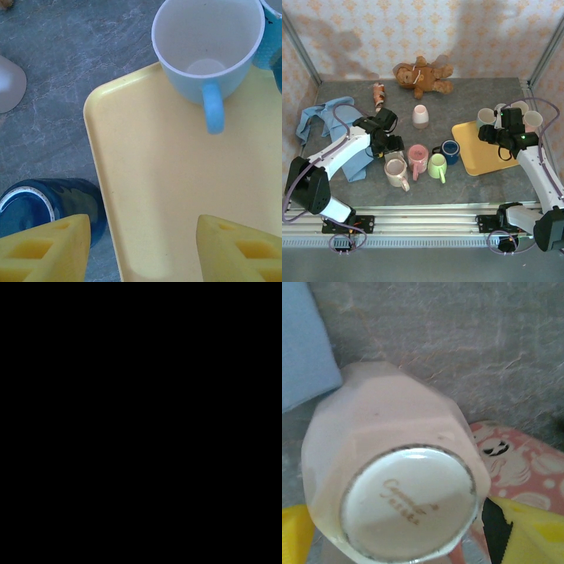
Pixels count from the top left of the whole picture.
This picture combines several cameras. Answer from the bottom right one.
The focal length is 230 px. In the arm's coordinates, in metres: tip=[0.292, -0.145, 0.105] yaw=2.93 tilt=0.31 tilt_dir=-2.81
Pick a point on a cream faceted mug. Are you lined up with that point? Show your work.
Cream faceted mug: at (403, 459)
Where the gripper would land: (397, 509)
Offset right in the image ≈ -0.002 m
Offset up in the image ≈ 0.030 m
Image right, in the arm's axes = (cos(yaw), sin(yaw)) = (cos(2.93), sin(2.93)) = (-0.978, 0.210)
Image up, in the arm's axes = (-sin(yaw), cos(yaw)) = (-0.210, -0.978)
Move = offset right · image right + offset up · image up = -0.002 · (-0.978, 0.210) + 0.030 · (-0.210, -0.978) = (-0.004, -0.030) m
New position = tip + move = (0.292, -0.145) + (-0.004, -0.030) = (0.288, -0.175) m
Distance to move = √((-0.004)² + (-0.030)²) = 0.030 m
Lined up (within 0.02 m)? 0.030 ≥ 0.02, so no
